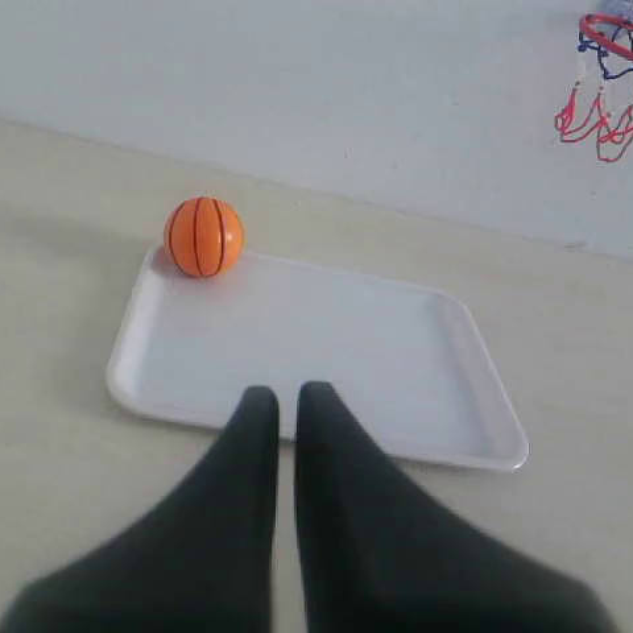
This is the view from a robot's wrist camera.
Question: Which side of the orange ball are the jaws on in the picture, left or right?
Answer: Right

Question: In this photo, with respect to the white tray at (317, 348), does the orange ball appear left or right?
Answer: Left

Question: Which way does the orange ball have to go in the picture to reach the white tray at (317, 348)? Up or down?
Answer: Down

